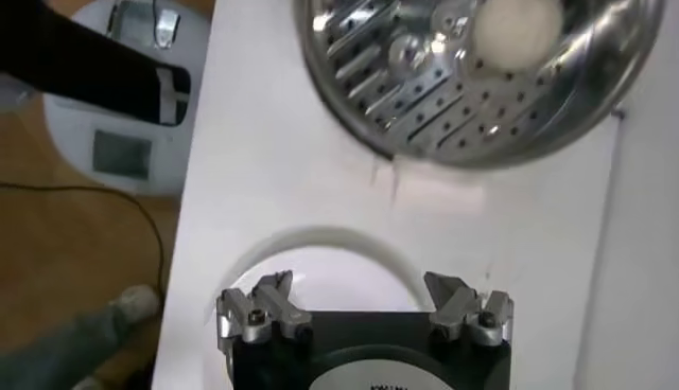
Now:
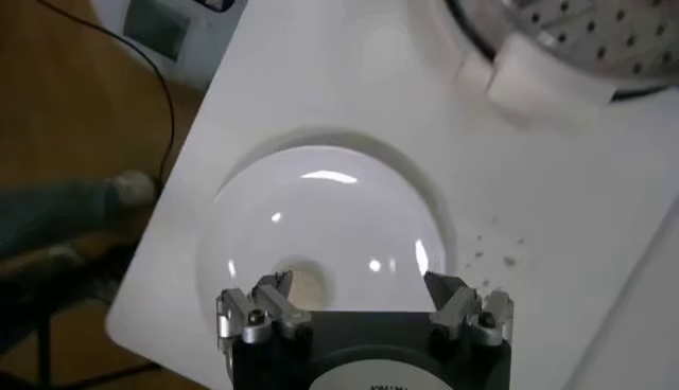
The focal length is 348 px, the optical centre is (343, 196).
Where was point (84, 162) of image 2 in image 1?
[85, 292]
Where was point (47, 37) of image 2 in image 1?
[25, 187]
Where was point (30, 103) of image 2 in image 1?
[22, 252]
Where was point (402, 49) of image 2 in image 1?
[334, 145]
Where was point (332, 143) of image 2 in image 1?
[298, 241]
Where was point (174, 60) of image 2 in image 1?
[145, 179]
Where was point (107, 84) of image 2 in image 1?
[90, 213]
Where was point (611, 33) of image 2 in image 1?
[485, 112]
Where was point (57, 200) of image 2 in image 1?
[68, 342]
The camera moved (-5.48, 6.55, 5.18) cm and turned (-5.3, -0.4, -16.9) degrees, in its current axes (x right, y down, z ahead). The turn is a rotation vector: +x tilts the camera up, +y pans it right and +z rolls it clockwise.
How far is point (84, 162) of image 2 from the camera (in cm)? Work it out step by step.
In image 1: (85, 292)
Lens distortion: small
With the camera's turn undone = (85, 292) rotated by (5.3, 0.4, 16.9) degrees = (80, 181)
Disparity in y = 181 − 162 = 19 px
Pixels from centre = 181 − 196 = -15 px
Depth = (focal length × move down − pixels from centre × move ahead) / disparity = (348 × 6.55 − (-15) × 5.18) / 19 = (2279.4 − (-77.7)) / 19 = 2357.1 / 19 = 124.1 cm
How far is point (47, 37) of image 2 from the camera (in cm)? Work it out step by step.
In image 1: (25, 187)
Lens distortion: small
With the camera's turn undone = (25, 187) rotated by (5.3, 0.4, 16.9) degrees = (45, 62)
Disparity in y = 62 − 37 = 25 px
Pixels from centre = 62 − 196 = -134 px
Depth = (focal length × move down − pixels from centre × move ahead) / disparity = (348 × 6.55 − (-134) × 5.18) / 25 = (2279.4 − (-694.12)) / 25 = 2973.52 / 25 = 118.9 cm
